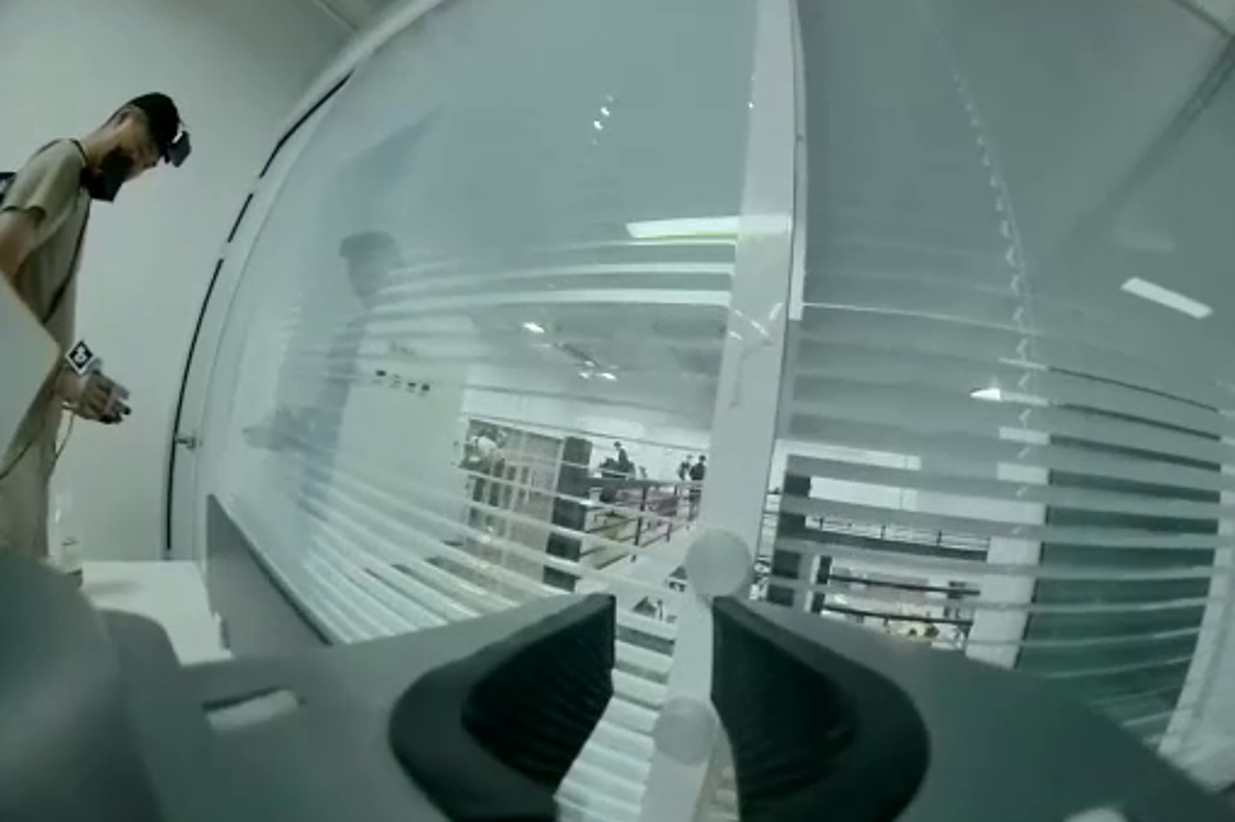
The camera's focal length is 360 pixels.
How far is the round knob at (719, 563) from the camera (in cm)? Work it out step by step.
True size ≈ 3.2 cm
Opposite edges: (688, 575), (750, 553)
Size in pixels = sqrt((750 - 688)^2 + (575 - 553)^2) = 66 px
Distance from the camera = focal length * true size / size in pixels = 360 * 3.2 / 66 = 17.5 cm
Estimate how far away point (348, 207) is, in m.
0.433
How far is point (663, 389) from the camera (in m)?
0.221
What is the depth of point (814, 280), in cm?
19.1
